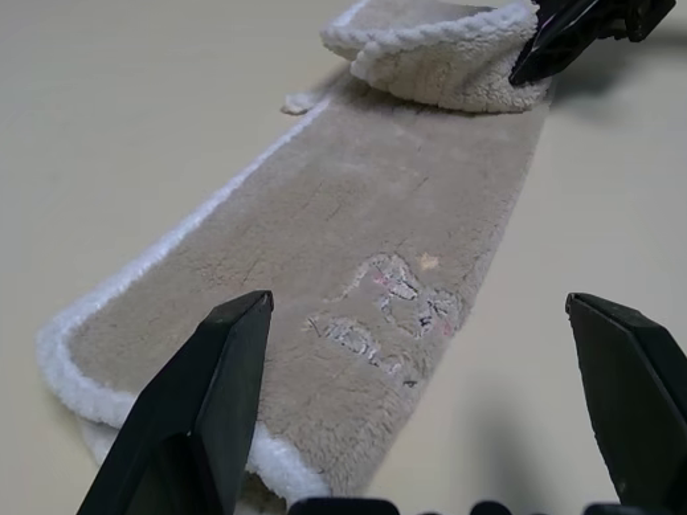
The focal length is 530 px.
the logo at (391, 310) vs the point at (171, 78), which is further away
(1) the logo at (391, 310) (2) the point at (171, 78)
Answer: (2)
What depth does the camera see the point at (462, 192) at?
(1) 7.7 cm (2) 23.6 cm (3) 41.5 cm (4) 13.5 cm
Answer: (2)
Length of the straight line joining the logo at (391, 310) and the point at (679, 291)?
(1) 6.2 cm (2) 11.2 cm
Answer: (2)
Give the depth of the point at (125, 152) relative to the camera.
(1) 57.7 cm (2) 29.7 cm
Answer: (2)
Depth-wise, the point at (438, 152) or the point at (679, 291): which comes first?
(1) the point at (438, 152) (2) the point at (679, 291)
Answer: (2)
From this vantage point, how far off is the point at (510, 216)?
(1) 42.7 cm (2) 22.9 cm (3) 79.6 cm
Answer: (2)
If you measured straight from the point at (95, 117) to the point at (438, 152) with a ruler, what would you get?
(1) 21.9 cm (2) 32.0 cm
Answer: (1)
